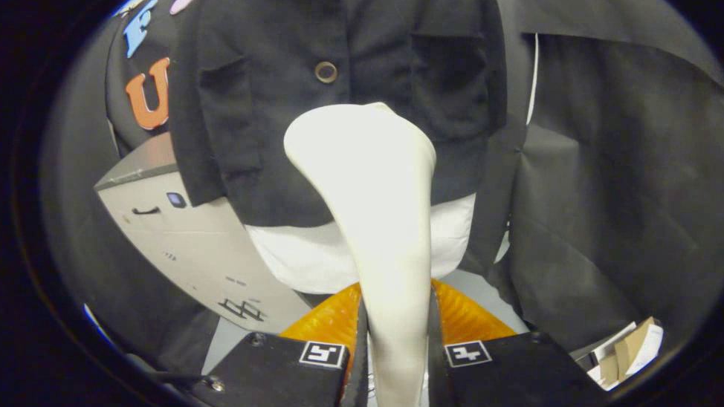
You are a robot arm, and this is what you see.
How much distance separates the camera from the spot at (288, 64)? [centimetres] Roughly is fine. 20 cm
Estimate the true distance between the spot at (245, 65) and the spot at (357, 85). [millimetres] 135 mm
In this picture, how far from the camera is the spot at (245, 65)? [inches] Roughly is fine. 8 in
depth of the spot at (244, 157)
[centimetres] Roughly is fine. 25 cm
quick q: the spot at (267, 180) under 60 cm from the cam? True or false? true
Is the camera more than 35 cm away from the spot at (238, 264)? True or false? true
